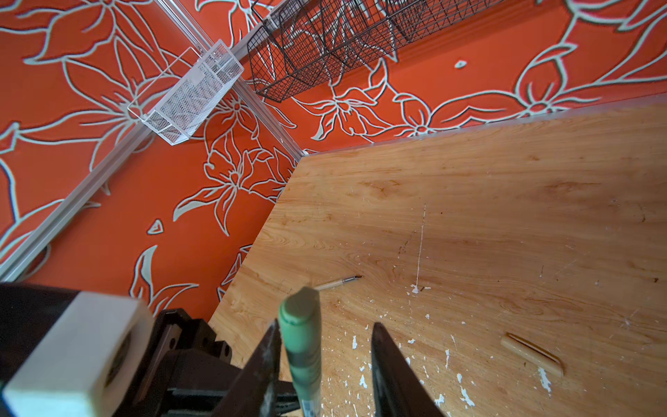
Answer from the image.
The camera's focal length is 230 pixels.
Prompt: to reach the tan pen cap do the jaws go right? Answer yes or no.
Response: Yes

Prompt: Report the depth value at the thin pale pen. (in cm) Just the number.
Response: 50.5

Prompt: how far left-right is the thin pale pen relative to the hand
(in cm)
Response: 2.5 to the right

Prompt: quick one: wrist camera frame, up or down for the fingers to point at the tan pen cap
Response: down

